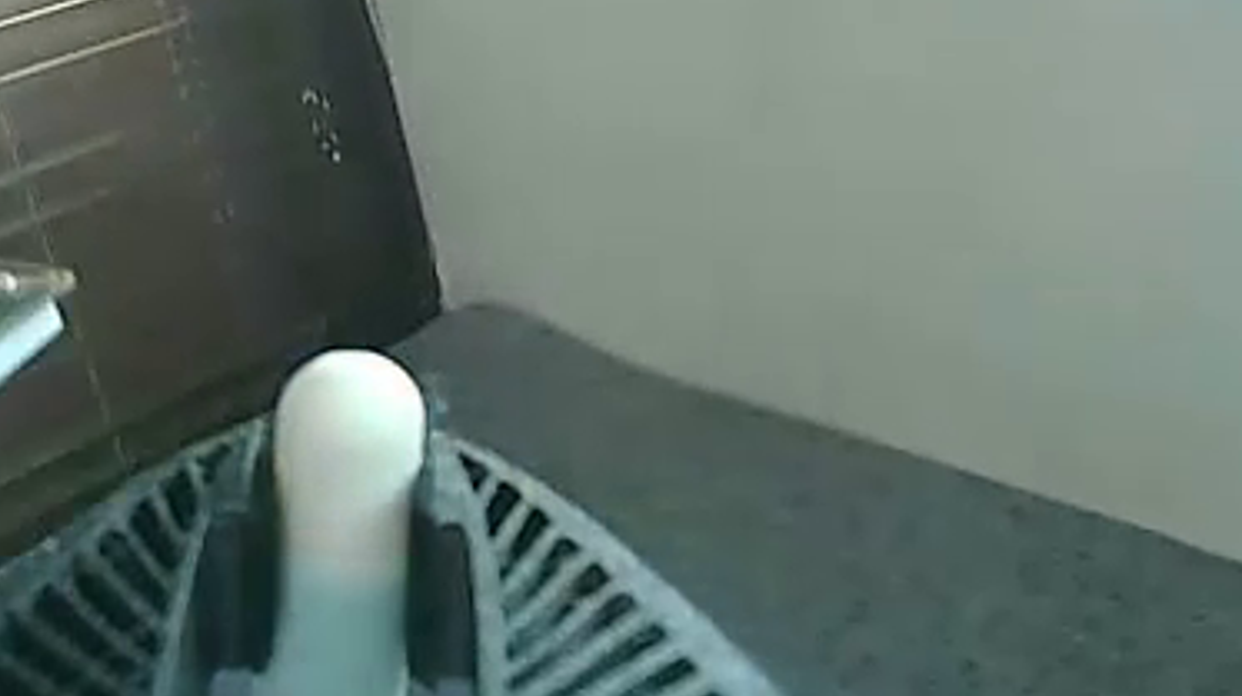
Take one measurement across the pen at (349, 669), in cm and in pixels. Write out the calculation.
Actual span ≈ 1.2 cm
Opposite edges: (267, 663), (407, 674)
Span in the image = sqrt((407 - 267)^2 + (674 - 663)^2) = 140 px
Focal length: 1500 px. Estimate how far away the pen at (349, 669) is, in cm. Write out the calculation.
Distance = focal length * actual span / span in the image = 1500 * 1.2 / 140 = 12.9 cm
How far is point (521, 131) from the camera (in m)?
0.739
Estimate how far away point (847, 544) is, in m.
0.571
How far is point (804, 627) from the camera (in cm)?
53.2
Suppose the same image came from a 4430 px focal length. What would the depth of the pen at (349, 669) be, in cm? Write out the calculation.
Distance = focal length * actual span / span in the image = 4430 * 1.2 / 140 = 38.0 cm
